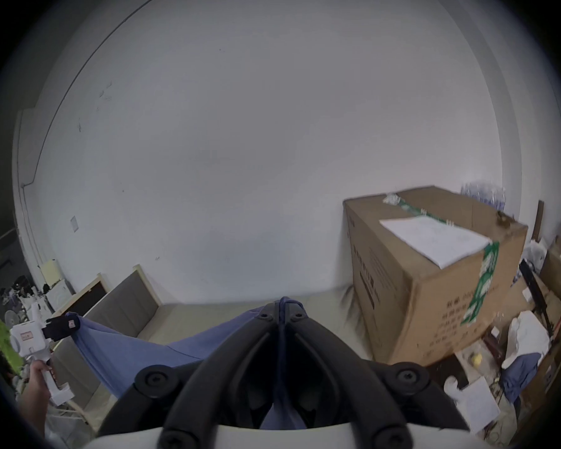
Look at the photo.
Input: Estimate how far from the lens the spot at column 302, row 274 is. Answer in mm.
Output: 992
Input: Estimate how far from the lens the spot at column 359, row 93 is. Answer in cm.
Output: 65.3
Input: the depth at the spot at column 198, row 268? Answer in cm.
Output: 105.5
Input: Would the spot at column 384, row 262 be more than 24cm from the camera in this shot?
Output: Yes
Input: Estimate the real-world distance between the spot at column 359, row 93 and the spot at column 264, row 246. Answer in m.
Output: 0.927
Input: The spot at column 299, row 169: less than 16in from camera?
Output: No
